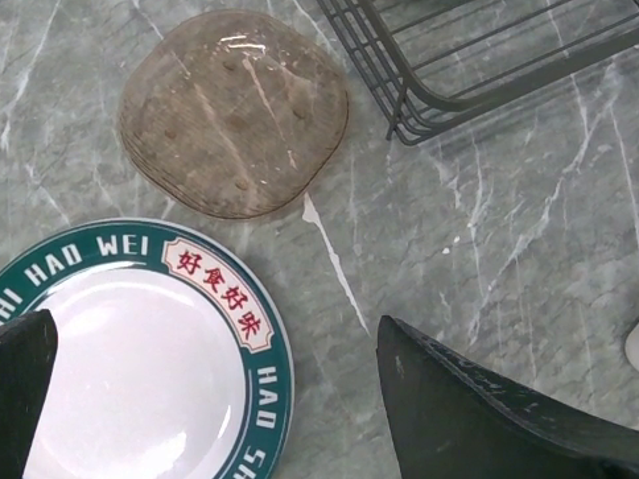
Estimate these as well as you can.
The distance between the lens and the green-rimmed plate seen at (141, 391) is 32.6 centimeters.
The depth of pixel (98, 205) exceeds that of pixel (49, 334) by 23.2 centimeters.
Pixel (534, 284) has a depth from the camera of 38.5 centimeters.
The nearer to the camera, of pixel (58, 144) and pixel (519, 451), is pixel (519, 451).
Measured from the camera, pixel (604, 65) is 43.3 centimeters away.
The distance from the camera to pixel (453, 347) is 36.9 centimeters.
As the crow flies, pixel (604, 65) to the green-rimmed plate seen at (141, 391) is 38.4 centimeters.
